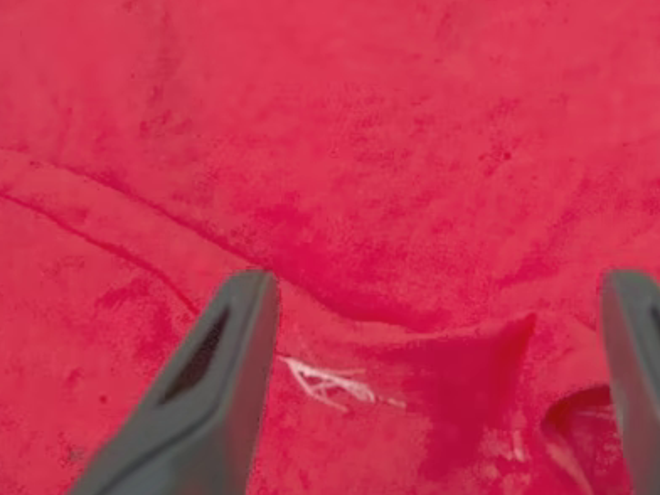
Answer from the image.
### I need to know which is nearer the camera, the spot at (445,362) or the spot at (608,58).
spot at (445,362)

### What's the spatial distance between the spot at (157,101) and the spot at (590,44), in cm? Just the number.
11

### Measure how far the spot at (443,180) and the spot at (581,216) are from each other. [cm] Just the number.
3

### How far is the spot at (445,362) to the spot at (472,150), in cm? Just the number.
6

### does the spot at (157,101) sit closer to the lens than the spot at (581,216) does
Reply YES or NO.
NO.

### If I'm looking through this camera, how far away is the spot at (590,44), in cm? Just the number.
21

